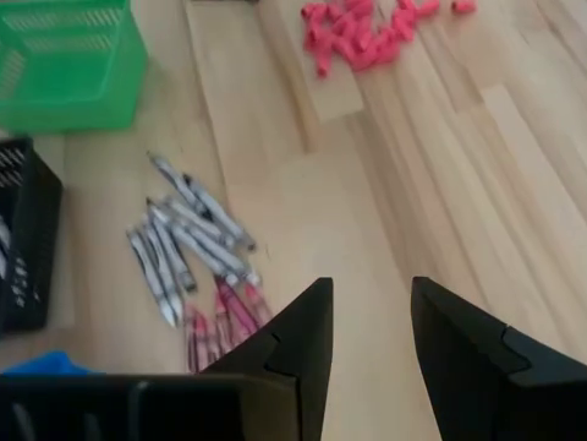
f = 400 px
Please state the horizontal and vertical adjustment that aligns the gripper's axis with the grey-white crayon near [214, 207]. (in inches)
Left by 4.4 inches, down by 1.8 inches
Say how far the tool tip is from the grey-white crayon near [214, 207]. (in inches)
Roughly 9.5 inches
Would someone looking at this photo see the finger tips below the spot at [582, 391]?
No
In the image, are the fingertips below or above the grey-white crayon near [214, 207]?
Below
